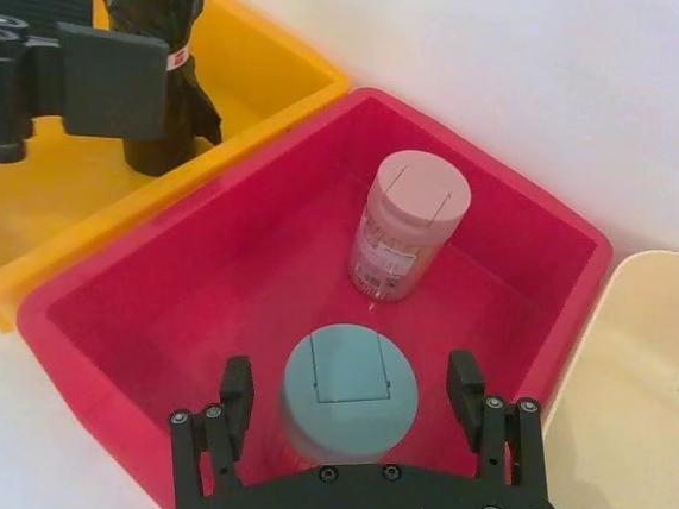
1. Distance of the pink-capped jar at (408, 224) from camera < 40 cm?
yes
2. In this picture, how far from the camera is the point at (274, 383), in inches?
9.6 in
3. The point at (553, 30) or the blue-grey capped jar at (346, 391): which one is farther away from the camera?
the point at (553, 30)
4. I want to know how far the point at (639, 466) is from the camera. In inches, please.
10.3 in
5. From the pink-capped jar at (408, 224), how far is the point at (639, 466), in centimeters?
19.4 cm
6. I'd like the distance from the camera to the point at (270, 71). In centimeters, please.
32.6 cm
